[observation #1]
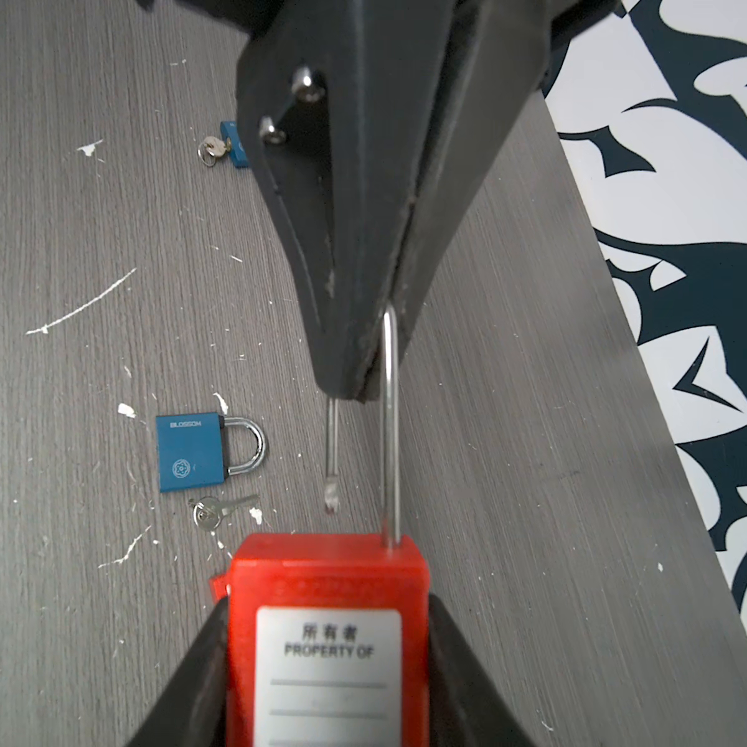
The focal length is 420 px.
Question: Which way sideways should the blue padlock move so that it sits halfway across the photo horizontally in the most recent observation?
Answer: right

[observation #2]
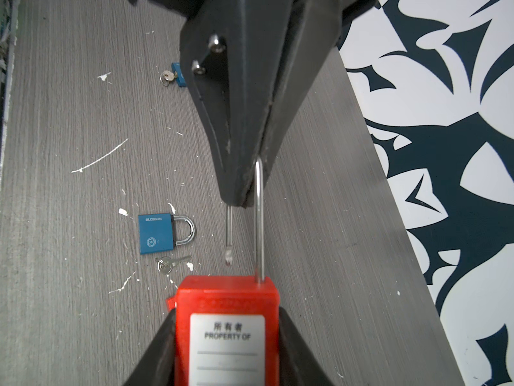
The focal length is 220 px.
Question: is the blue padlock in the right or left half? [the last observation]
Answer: left

